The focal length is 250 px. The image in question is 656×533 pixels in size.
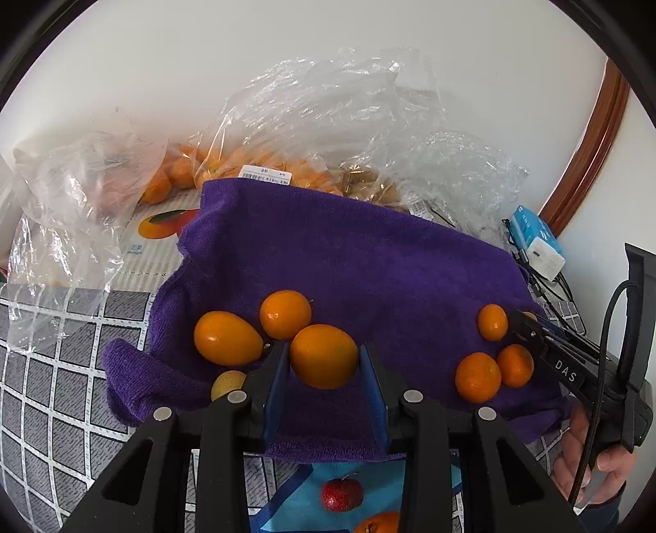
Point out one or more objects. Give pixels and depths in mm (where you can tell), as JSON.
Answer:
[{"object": "large orange fruit", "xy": [324, 356], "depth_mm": 107}, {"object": "red fruit", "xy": [342, 494], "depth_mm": 98}, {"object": "purple towel", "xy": [369, 263], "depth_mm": 227}, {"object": "checked cloth", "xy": [49, 390]}, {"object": "small yellowish fruit", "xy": [228, 384]}]

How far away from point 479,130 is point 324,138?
0.869 feet

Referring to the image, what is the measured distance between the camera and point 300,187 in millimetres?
222

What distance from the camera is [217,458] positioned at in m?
0.049

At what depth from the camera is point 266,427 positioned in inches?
2.65

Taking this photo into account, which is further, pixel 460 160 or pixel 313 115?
pixel 460 160

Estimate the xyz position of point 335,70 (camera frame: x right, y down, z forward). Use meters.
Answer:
(0.011, -0.208, 0.179)

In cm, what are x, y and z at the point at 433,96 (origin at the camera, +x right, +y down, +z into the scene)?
(14.9, -25.7, 25.0)

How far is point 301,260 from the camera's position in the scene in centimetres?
21.0

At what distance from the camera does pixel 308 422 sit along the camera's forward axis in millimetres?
132

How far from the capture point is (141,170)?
17.6 centimetres

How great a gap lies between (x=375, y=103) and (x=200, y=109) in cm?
22.1

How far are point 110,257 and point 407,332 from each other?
0.228 meters

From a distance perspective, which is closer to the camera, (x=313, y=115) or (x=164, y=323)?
(x=164, y=323)

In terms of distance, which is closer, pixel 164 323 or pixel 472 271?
pixel 164 323

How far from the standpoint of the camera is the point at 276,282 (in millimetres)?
190

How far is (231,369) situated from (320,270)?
4.22 inches

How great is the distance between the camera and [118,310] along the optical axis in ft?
0.452
